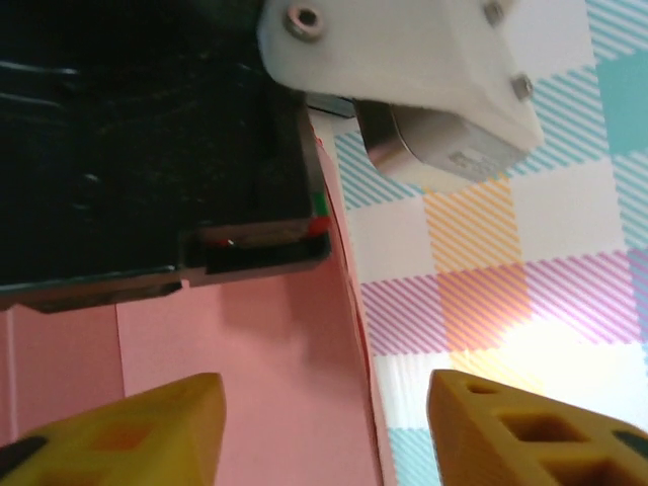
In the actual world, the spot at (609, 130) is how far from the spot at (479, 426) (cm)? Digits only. 40
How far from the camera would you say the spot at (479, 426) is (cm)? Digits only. 7
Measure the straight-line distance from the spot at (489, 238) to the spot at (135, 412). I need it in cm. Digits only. 39
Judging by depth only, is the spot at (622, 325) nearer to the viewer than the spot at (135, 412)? nope
